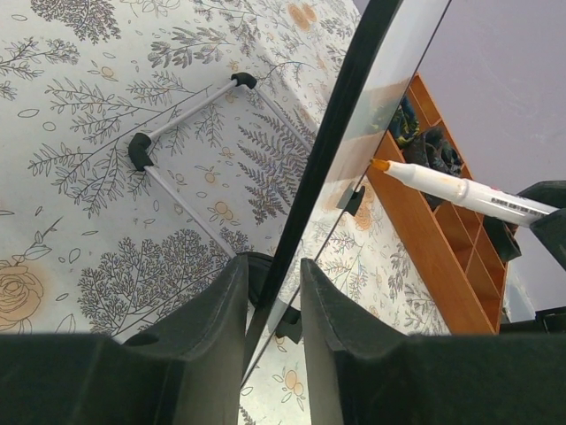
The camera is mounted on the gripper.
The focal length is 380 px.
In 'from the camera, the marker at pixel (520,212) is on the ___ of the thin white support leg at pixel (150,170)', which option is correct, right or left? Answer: Right.
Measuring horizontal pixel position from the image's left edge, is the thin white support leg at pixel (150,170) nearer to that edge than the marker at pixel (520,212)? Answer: Yes.
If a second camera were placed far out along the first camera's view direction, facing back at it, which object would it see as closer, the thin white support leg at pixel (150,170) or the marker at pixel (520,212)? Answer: The thin white support leg.
